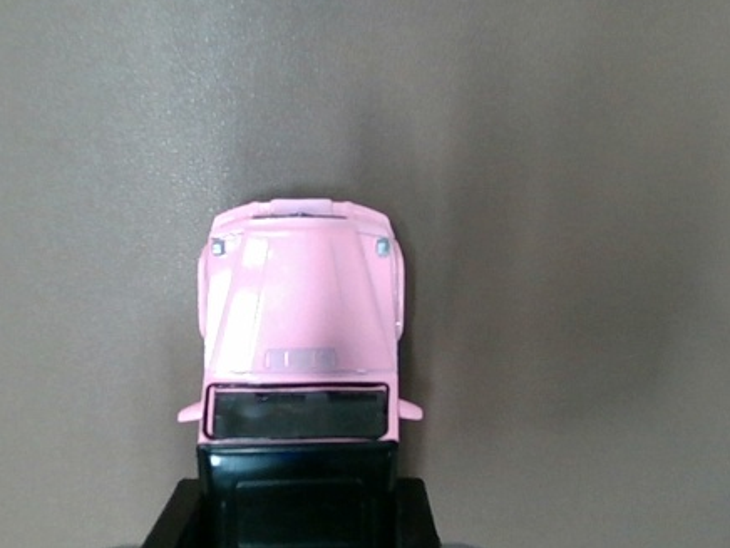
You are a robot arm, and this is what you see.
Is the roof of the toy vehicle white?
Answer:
No, the roof of the toy vehicle is black.
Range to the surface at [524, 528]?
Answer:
About 19.7 cm
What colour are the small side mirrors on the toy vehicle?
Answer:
Pink
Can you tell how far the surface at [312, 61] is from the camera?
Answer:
About 17.3 cm
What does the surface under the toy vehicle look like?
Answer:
A plain, smooth grey surface
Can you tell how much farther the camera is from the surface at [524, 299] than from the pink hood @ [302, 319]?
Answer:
About 3.7 cm
